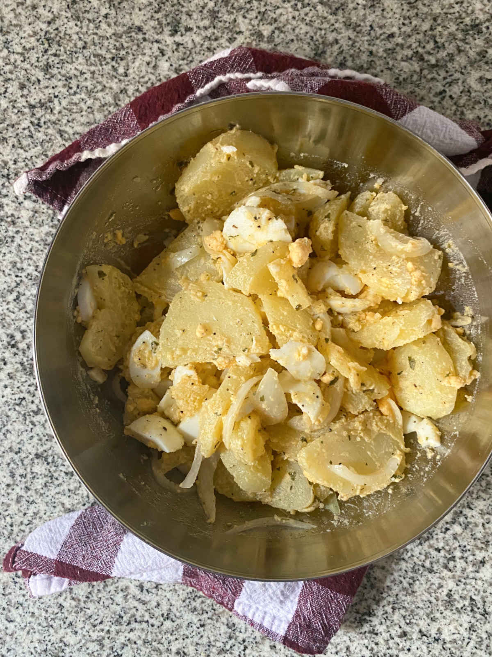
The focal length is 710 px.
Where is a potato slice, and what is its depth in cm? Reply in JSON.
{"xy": [356, 455], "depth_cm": 39.0}
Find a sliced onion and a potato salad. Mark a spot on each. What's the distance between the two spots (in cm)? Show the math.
Sliced onion: pixel (270, 524), depth ~ 41.1 cm
Potato salad: pixel (276, 336), depth ~ 38.1 cm
Gap across the image ~ 10.8 cm
Depth gap = 41.1 - 38.1 = 3.0 cm
Total distance = sqrt(gap across the image**2 + depth gap**2) = sqrt(10.8**2 + 3.0**2) = 11.2 cm
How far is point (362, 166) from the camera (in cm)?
40.1
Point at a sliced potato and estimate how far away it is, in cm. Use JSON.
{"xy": [211, 327], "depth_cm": 38.6}
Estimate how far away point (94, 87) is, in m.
0.431
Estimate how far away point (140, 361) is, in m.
0.402
